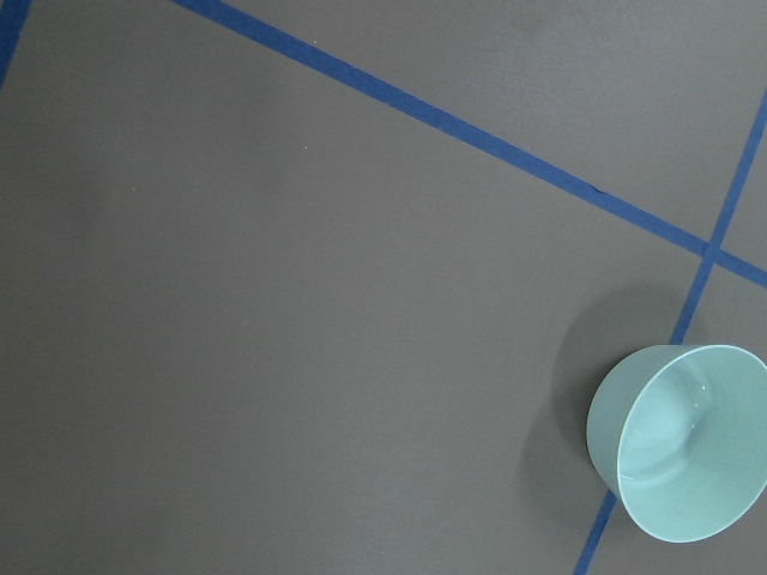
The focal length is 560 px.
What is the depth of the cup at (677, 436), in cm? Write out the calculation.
Physical size ≈ 11.6 cm
Endpoints: (677, 345), (677, 542)
Size in the image = 542 - 345 = 197 px
Distance from the camera = focal length * physical size / size in the image = 560 * 11.6 / 197 = 33.0 cm
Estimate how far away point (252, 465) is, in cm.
29.5
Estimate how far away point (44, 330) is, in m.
0.259
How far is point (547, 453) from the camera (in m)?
0.343
